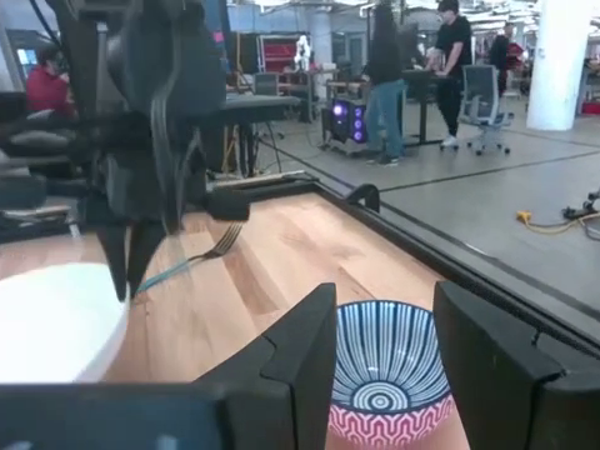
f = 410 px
[request] How far off is the bowl located at 383,368 from whoever took this picture in centimetres?
[reply] 32.1
